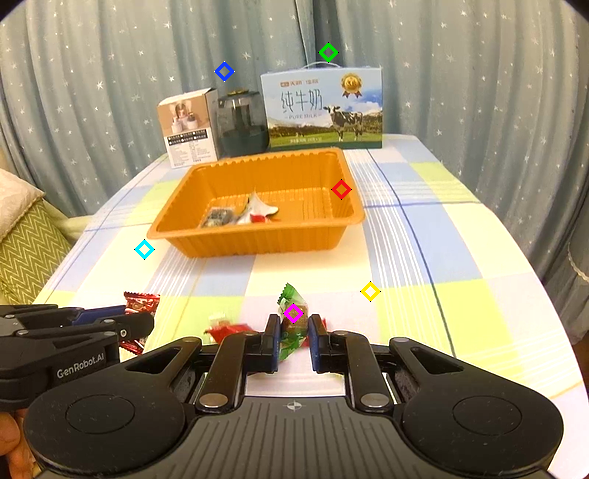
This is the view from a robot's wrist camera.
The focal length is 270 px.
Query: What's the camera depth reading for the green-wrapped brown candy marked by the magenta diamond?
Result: 0.143 m.
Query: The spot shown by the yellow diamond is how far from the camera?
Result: I'd say 0.300 m.
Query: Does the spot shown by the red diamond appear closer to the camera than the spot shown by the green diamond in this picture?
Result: yes
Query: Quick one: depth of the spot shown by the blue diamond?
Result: Maybe 0.713 m.
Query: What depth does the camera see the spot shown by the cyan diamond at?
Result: 0.409 m from the camera.
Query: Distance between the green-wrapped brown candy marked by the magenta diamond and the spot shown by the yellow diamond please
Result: About 0.180 m, straight-line.
